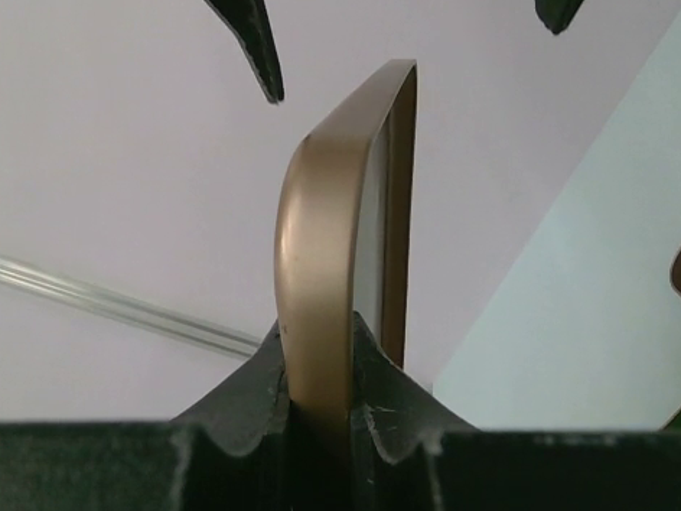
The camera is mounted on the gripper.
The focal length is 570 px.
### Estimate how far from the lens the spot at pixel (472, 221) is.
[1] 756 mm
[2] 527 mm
[1]

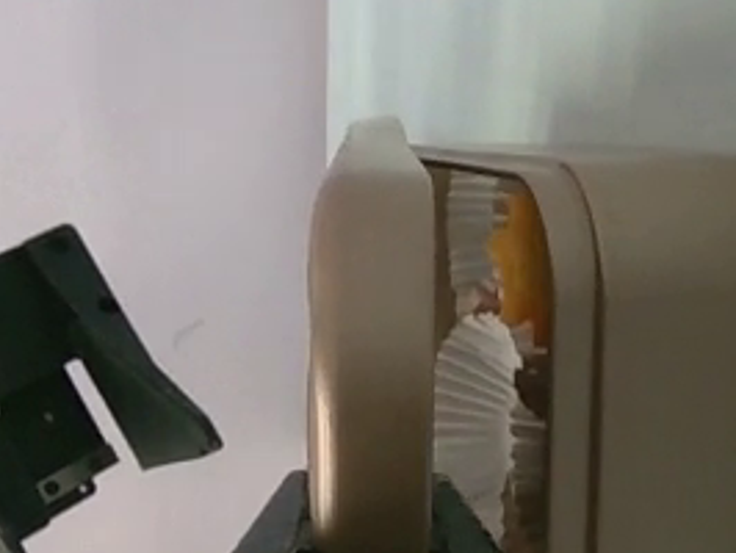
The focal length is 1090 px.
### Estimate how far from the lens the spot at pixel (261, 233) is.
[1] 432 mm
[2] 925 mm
[2]

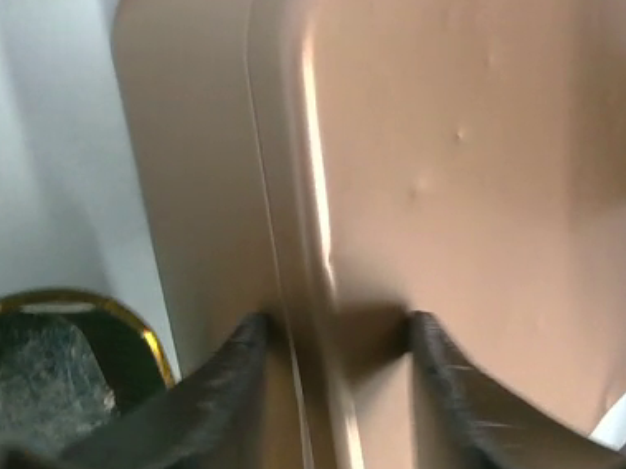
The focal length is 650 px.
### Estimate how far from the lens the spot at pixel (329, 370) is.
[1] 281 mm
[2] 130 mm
[2]

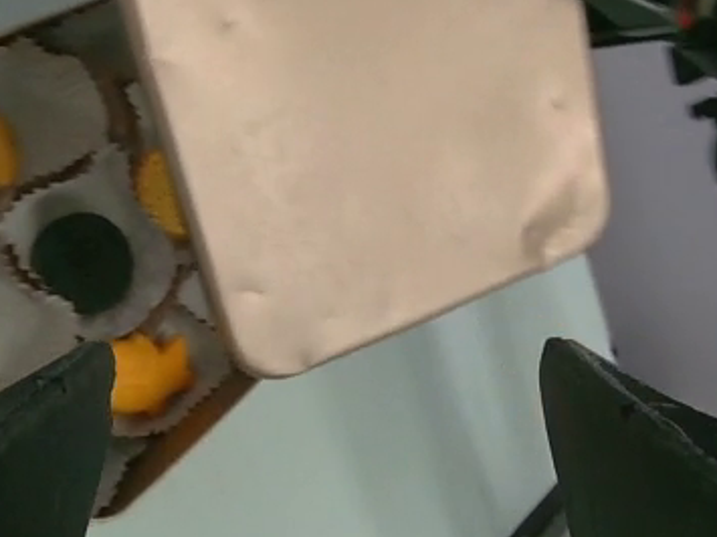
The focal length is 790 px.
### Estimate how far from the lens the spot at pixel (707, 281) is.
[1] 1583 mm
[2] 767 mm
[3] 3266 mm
[2]

